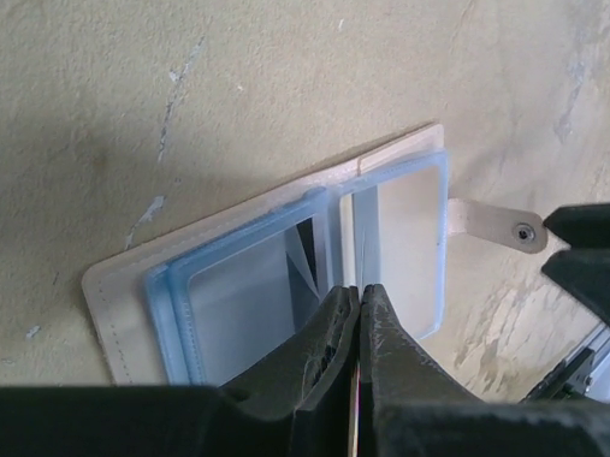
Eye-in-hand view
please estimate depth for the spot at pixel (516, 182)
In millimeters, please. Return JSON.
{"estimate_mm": 303}
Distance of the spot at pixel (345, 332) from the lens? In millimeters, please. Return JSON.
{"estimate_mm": 105}
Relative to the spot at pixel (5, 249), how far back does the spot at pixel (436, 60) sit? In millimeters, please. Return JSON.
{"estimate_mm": 84}
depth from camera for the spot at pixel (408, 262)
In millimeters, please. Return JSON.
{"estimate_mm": 232}
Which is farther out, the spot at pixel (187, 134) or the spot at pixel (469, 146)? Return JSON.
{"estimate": "spot at pixel (469, 146)"}
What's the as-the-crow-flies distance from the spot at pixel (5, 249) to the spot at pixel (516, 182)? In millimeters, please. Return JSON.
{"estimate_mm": 265}
